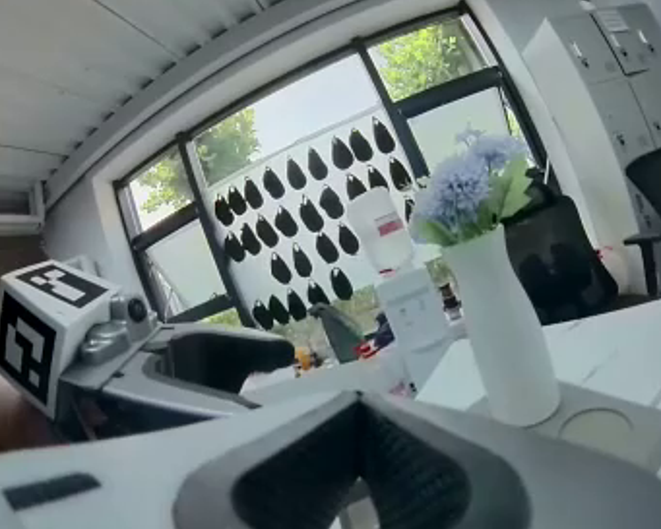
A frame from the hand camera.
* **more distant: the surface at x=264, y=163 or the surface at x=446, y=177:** The surface at x=264, y=163
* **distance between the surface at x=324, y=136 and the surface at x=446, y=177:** 2.12 metres
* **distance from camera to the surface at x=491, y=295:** 0.28 metres
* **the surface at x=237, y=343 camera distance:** 0.23 metres
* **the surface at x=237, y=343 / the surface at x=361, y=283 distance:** 2.03 metres
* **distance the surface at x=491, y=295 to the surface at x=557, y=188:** 2.11 metres
